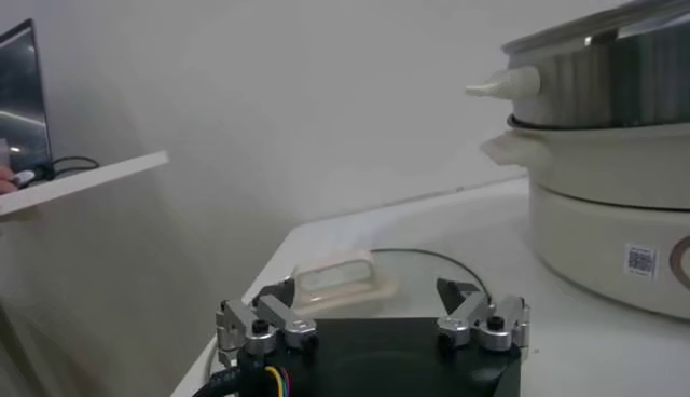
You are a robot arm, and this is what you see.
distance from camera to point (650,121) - 216 millimeters
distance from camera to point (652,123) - 215 millimeters
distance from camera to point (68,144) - 713 millimeters
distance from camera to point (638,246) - 248 millimeters
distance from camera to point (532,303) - 314 millimeters
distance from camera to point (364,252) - 347 millimeters
